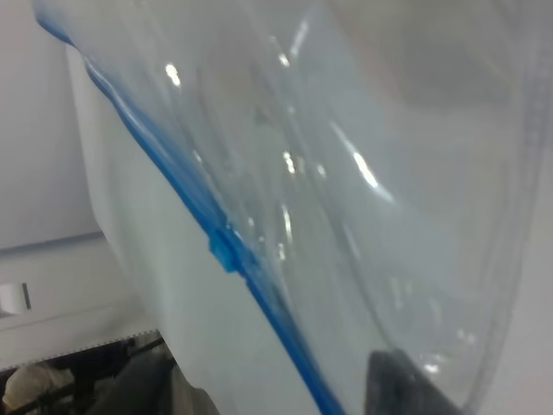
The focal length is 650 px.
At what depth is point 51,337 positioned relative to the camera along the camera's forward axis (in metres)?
1.354

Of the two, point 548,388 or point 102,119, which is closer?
point 548,388

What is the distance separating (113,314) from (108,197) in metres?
0.798

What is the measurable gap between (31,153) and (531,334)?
701 mm

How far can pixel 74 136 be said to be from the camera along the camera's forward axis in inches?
29.83

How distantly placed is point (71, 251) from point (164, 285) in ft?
2.821

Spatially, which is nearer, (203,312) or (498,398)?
(498,398)

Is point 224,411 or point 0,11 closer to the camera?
point 224,411

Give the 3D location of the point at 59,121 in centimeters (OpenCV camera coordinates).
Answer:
(-24.8, -9.8, 74.5)

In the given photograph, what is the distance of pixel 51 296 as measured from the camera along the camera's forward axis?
1.311 metres

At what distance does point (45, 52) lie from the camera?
0.705 m

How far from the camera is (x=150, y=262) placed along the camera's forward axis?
1.671 feet

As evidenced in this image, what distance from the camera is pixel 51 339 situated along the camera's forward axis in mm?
1356

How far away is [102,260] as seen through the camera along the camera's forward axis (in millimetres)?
1305

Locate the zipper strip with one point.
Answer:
[228, 252]

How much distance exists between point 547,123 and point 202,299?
28.2cm

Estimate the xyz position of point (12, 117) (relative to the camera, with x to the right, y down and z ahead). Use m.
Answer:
(-0.296, -0.101, 0.730)

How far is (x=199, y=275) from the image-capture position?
38.8 cm
